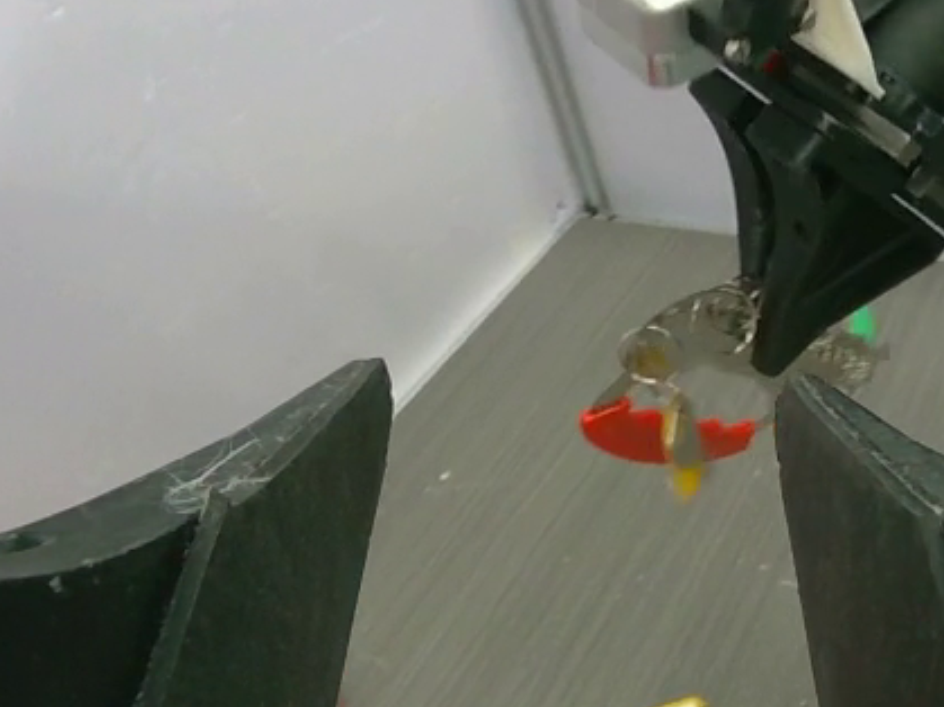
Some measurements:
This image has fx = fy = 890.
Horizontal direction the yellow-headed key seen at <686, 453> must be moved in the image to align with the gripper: left.
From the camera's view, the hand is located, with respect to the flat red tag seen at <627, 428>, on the left.
